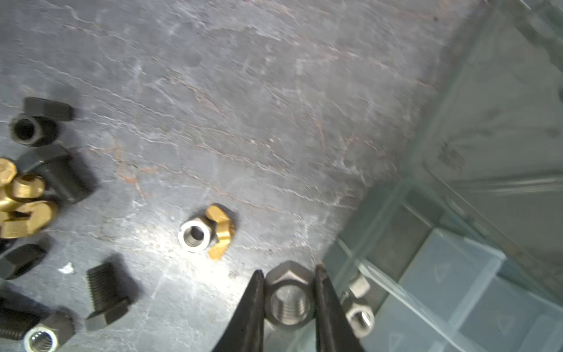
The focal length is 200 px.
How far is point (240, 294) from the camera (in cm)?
17.4
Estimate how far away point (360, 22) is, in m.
0.172
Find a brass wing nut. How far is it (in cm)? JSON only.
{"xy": [215, 214], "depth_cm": 16.5}
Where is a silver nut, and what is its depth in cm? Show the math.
Position in the image: (294, 287)
Edge pixels: (289, 260), (289, 328)
Apparent size = 328 - 260 = 68 px
True size ≈ 3.1 cm
Depth = focal length * true size / apparent size = 200 * 3.1 / 68 = 9.1 cm
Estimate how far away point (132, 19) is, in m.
0.157
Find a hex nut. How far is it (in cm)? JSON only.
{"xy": [356, 308], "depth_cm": 15.7}
